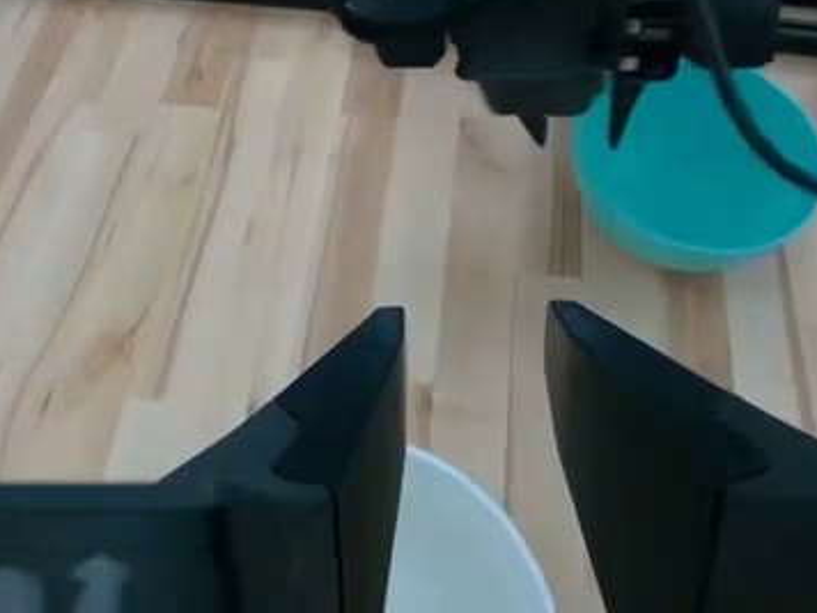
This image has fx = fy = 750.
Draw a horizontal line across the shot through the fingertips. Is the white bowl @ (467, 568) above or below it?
Below.
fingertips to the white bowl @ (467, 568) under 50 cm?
Yes.
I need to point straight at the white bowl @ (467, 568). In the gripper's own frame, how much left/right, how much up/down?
Right 1.2 cm / down 15.9 cm.
